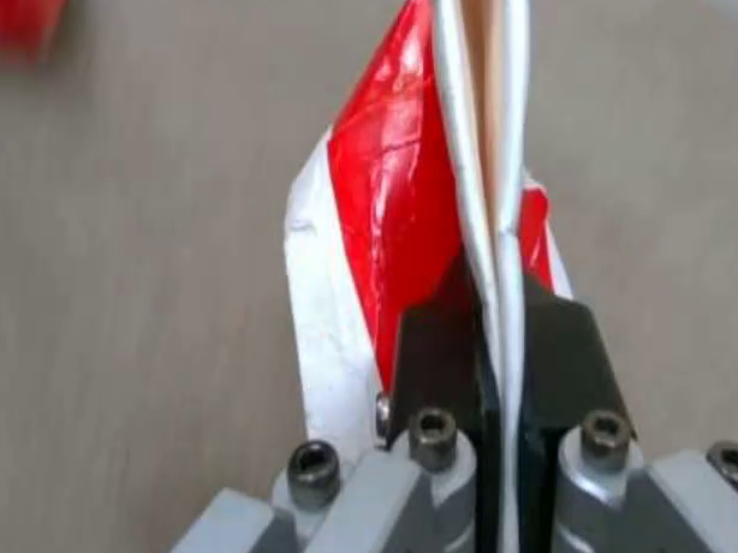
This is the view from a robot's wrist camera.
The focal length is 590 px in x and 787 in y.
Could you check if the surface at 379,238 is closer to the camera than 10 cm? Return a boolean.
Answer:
False
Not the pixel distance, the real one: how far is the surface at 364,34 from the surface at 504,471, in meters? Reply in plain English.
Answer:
Between the surface at 364,34 and the surface at 504,471, the distance is 0.289 m.
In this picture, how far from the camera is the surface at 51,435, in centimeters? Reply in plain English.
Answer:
The depth of the surface at 51,435 is 17.3 cm.
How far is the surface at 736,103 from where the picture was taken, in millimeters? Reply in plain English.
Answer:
The distance between the lens and the surface at 736,103 is 477 mm.
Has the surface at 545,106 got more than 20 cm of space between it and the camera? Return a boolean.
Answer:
True
